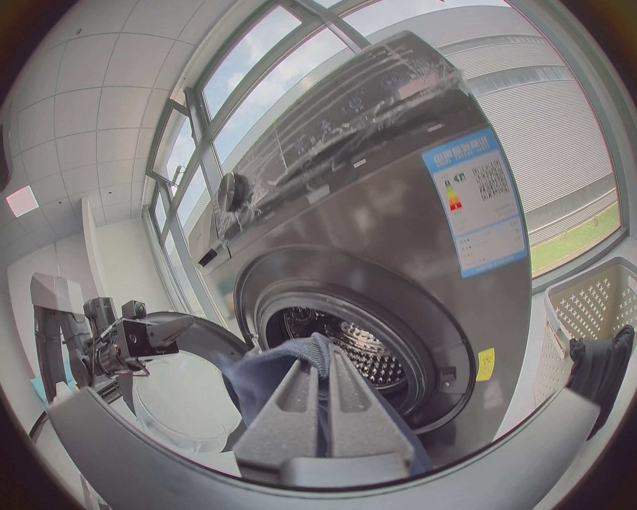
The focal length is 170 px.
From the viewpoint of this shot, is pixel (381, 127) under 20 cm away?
Yes.
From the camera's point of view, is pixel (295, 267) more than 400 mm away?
No.
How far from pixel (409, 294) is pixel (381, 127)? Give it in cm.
16 cm.
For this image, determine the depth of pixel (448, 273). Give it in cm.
13 cm.
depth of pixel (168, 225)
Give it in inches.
88 in.
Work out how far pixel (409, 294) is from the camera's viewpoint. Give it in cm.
16 cm.
